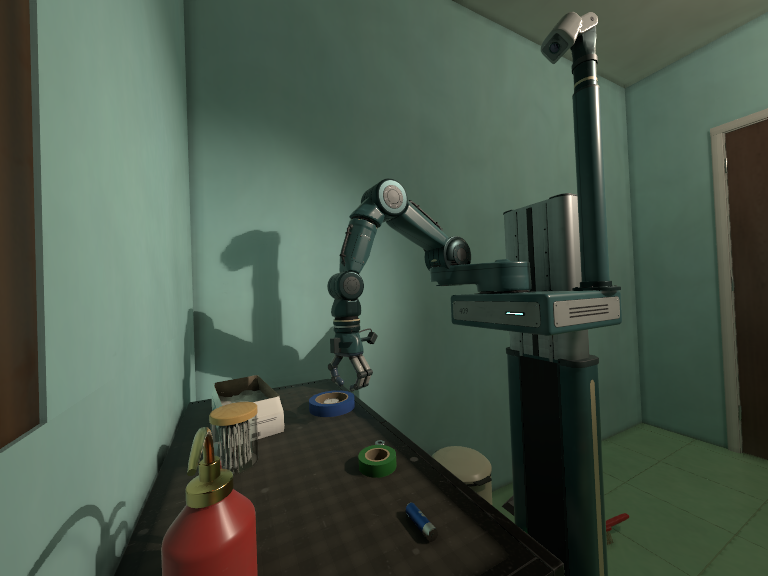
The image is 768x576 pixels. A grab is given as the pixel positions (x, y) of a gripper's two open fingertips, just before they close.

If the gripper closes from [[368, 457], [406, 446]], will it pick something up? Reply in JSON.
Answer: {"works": false, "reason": "finger_hits_object"}

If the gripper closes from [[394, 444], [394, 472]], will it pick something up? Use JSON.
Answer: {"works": false, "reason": "slips"}

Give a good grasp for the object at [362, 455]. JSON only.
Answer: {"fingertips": [[352, 465], [402, 462]]}

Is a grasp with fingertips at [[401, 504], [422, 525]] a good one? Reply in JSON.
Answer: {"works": false, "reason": "finger_hits_object"}

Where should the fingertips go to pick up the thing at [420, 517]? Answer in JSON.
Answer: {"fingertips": [[408, 531], [431, 519]]}

